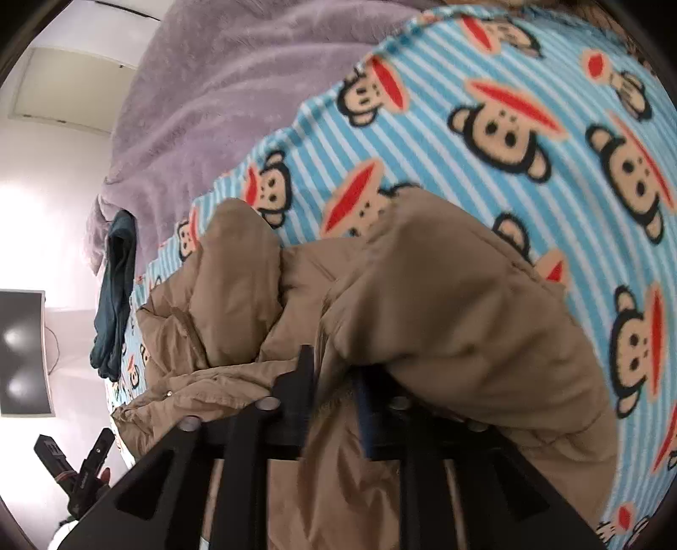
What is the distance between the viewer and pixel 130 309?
18.04 inches

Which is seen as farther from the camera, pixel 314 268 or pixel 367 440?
pixel 314 268

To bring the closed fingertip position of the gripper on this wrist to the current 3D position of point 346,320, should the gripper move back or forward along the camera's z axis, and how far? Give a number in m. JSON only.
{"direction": "back", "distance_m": 0.040}

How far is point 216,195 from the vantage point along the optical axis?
27.9cm

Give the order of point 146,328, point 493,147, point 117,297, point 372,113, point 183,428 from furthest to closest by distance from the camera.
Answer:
point 117,297 > point 146,328 > point 372,113 > point 493,147 > point 183,428

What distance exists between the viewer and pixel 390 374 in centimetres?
8.9

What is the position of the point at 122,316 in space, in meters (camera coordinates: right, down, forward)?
(-0.487, 0.068, 0.459)

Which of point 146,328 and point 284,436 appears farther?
point 146,328

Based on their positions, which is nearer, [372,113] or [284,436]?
[284,436]

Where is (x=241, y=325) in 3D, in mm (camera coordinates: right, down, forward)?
(-65, 27, 178)

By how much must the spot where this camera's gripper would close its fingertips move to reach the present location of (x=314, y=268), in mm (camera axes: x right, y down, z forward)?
(-12, -49, 44)

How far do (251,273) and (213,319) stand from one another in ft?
0.165

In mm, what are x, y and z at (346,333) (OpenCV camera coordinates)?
(5, 16, 89)

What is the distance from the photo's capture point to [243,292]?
171 mm

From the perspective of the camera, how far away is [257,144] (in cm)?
25.0

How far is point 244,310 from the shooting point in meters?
0.174

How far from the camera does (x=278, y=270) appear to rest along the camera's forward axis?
0.183m

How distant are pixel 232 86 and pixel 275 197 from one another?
27.1cm

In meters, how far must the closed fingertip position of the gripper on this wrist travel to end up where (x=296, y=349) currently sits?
0.048

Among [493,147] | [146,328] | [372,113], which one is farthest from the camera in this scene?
[146,328]

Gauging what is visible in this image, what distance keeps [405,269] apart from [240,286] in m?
0.124

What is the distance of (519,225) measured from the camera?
0.126m

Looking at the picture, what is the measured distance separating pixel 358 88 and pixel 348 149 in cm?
7.5

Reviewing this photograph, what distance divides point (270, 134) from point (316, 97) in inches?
2.60

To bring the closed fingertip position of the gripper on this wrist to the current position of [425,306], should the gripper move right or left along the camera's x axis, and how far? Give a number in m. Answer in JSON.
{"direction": "right", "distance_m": 0.029}

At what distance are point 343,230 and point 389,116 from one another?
4.18 inches

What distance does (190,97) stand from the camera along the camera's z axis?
14.41 inches
